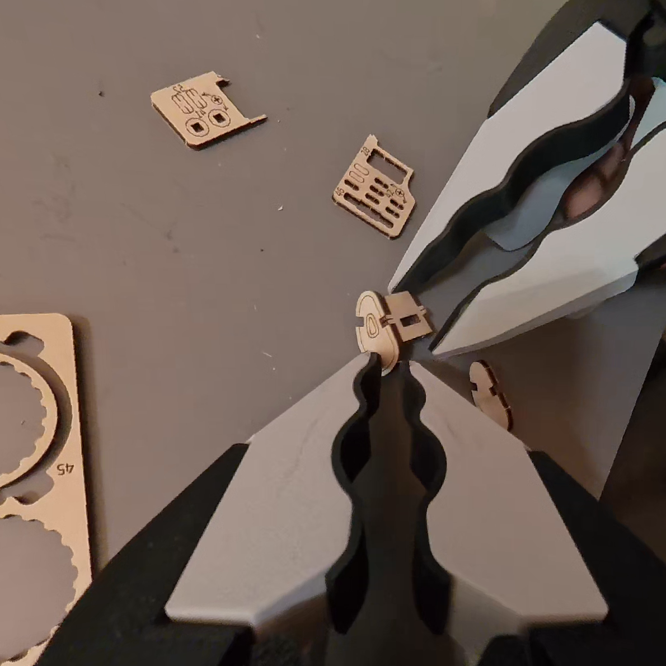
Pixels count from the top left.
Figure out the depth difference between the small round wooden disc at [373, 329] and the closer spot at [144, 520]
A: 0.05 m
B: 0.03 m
B: 0.03 m
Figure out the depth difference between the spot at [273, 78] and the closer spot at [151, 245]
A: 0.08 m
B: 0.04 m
B: 0.04 m
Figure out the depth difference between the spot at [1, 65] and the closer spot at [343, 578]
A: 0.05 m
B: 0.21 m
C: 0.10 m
C: 0.10 m
